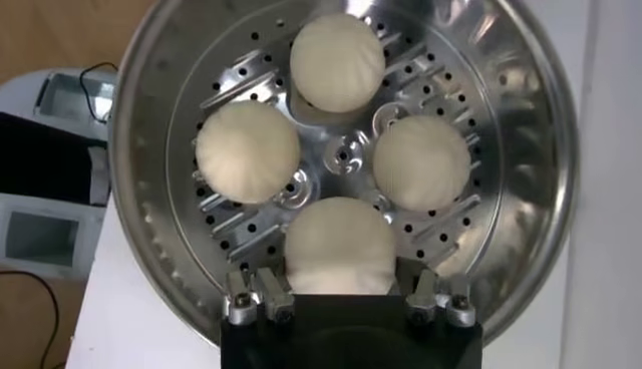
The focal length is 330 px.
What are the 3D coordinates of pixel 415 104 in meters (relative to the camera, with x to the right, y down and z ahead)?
(0.078, -0.069, 0.280)

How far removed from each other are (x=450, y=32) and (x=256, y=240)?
237mm

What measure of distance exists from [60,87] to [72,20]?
38.5 centimetres

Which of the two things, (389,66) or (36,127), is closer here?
(389,66)

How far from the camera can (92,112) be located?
96.8cm

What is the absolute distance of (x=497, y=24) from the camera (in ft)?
0.761

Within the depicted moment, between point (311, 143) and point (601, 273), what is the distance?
397mm

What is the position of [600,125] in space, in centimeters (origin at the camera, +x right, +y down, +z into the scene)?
(37.6, -8.2, 44.4)

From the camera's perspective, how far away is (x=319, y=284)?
0.743ft

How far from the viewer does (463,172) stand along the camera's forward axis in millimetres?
237

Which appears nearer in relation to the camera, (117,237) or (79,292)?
(117,237)

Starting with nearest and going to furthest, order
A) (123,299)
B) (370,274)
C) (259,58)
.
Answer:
(370,274) → (259,58) → (123,299)

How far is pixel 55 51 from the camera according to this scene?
3.739 feet

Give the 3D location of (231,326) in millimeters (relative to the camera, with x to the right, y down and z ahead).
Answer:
(-40, 60, 140)

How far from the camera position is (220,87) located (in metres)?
0.272

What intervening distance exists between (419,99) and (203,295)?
22.9 centimetres

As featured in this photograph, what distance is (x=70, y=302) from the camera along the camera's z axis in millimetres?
1042

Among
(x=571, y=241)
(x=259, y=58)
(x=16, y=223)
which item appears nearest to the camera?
(x=259, y=58)

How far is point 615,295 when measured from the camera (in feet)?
1.233

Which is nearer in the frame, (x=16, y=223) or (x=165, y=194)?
(x=165, y=194)

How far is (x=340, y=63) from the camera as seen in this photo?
238 mm

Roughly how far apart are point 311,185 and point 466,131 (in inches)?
5.62

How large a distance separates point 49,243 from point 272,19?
37.89 inches
